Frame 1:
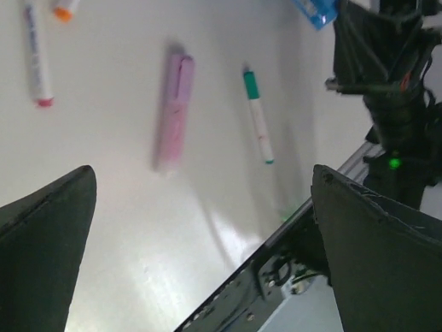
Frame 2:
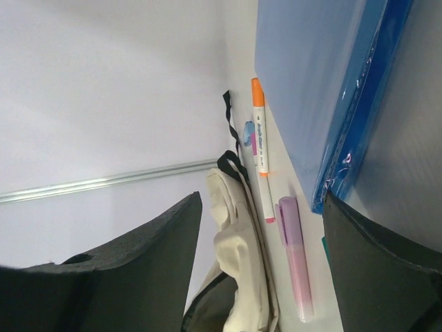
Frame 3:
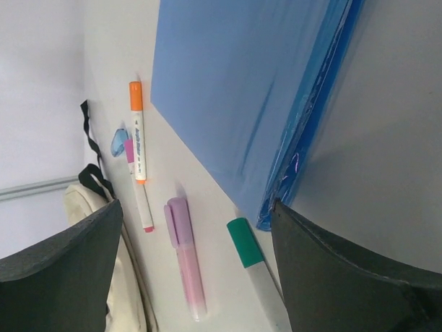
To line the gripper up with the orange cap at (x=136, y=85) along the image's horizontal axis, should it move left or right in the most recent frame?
Left

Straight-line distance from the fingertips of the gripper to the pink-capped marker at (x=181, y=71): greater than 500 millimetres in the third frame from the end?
No

